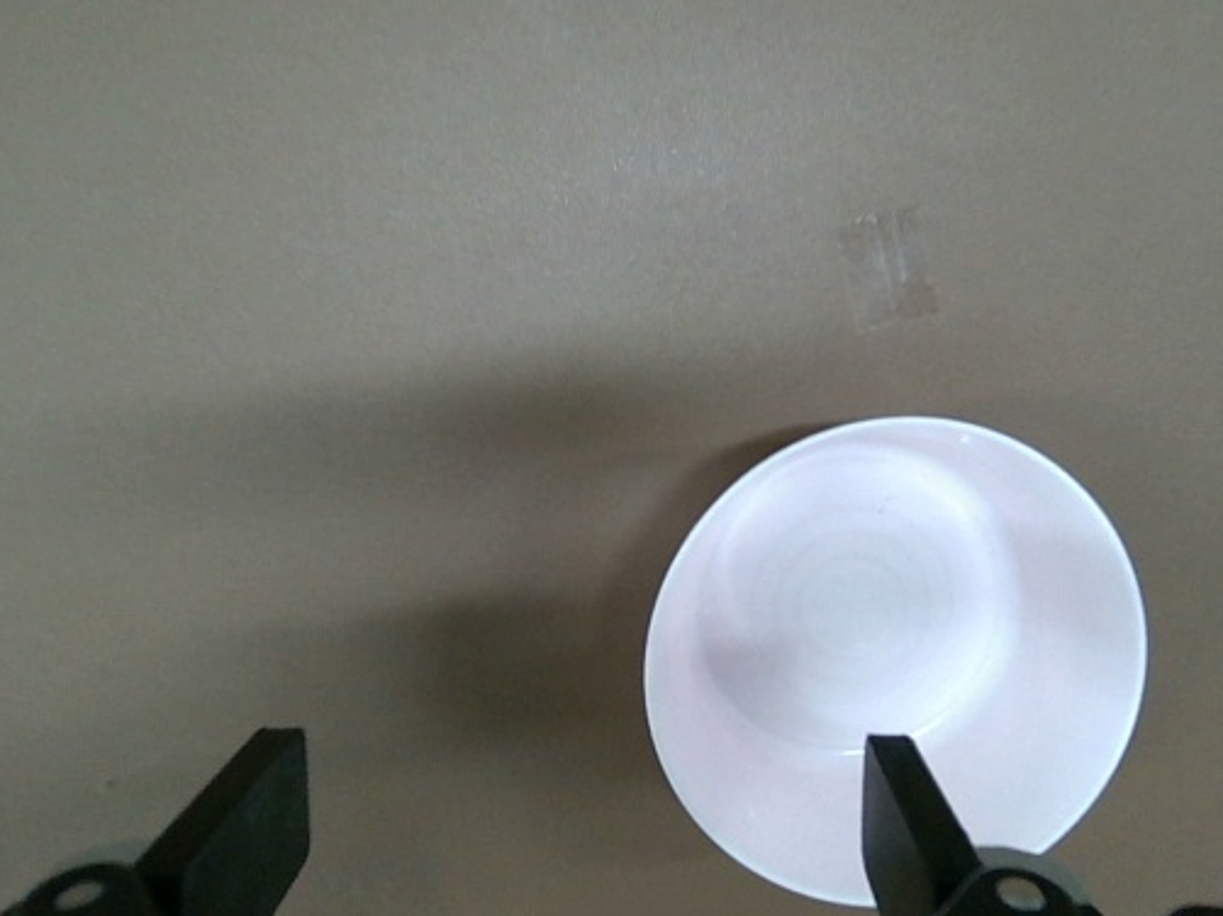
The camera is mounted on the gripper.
Question: Would cropping away the left half of this picture keep the white bowl at (x=914, y=578) in view? Return JSON.
Answer: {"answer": "yes"}

Question: Suppose the image were accidentally flipped top-to-bottom. On which side of centre would the small pale scrap at (x=888, y=281) then be, left or right? Return JSON.
Answer: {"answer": "right"}

